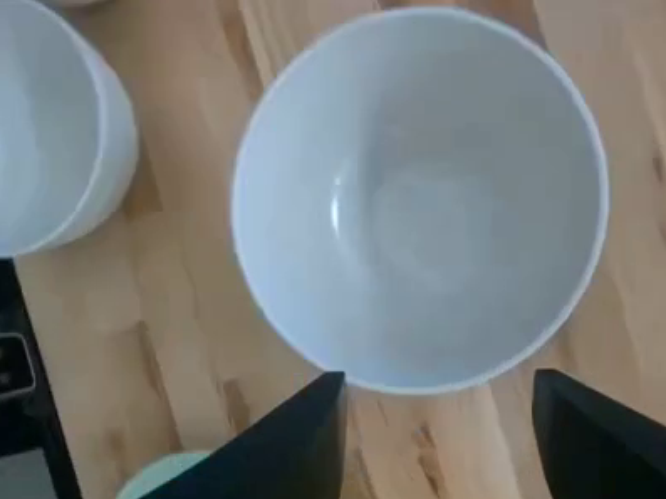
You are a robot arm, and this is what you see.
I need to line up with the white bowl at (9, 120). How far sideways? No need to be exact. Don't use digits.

Left by eleven inches.

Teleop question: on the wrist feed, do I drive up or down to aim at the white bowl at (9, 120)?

Up.

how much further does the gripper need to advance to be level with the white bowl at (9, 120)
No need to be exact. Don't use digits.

Eleven inches.

